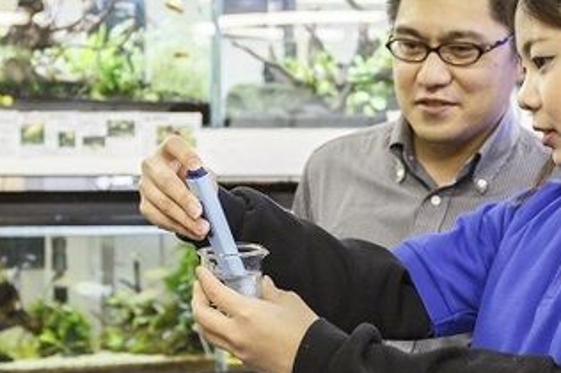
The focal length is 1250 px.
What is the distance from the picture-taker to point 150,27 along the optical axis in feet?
12.6

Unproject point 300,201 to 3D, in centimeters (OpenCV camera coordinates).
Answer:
(4, 3, 251)

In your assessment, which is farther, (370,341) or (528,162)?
(528,162)

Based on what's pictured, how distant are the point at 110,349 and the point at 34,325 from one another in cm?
24

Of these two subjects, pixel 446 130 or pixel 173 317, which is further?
pixel 173 317

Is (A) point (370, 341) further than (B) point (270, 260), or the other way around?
(B) point (270, 260)

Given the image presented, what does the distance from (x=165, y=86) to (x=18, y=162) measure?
50cm

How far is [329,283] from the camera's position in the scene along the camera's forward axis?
1779 mm

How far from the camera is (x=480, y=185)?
2215mm

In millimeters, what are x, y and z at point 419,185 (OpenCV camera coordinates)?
(255, -2, 2286)

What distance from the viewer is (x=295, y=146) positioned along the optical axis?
373 cm

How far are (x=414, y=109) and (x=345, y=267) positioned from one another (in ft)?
1.66

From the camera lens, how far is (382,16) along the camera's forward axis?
398cm

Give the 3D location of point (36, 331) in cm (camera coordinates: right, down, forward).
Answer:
(-74, 44, 382)

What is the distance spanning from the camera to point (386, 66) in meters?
3.97

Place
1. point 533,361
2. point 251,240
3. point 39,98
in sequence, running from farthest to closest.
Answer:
point 39,98
point 251,240
point 533,361

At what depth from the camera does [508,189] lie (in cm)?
222

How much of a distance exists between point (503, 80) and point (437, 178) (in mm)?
219

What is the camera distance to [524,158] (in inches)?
88.9

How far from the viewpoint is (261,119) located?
3859 mm

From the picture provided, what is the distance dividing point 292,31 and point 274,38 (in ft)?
0.20

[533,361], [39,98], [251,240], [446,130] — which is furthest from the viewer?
[39,98]

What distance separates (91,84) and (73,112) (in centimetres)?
14
